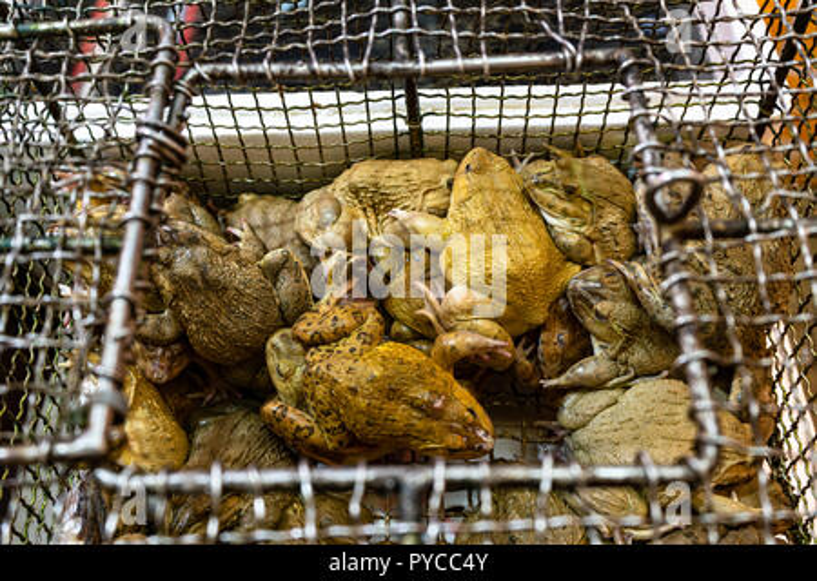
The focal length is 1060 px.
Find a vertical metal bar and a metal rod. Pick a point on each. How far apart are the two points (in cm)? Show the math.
Vertical metal bar: pixel (133, 233), depth ~ 58.7 cm
Metal rod: pixel (394, 474), depth ~ 54.6 cm
Difference in the image plane ~ 19.3 cm
Depth difference = 58.7 - 54.6 = 4.1 cm
Total distance = sqrt(difference in the image plane**2 + depth difference**2) = sqrt(19.3**2 + 4.1**2) = 19.7 cm
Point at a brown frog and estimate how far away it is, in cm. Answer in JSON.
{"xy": [376, 394], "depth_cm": 71.8}
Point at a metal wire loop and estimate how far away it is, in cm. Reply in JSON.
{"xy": [667, 182], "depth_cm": 58.6}
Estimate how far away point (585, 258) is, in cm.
80.9
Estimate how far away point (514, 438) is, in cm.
80.4
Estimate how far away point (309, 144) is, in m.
0.85
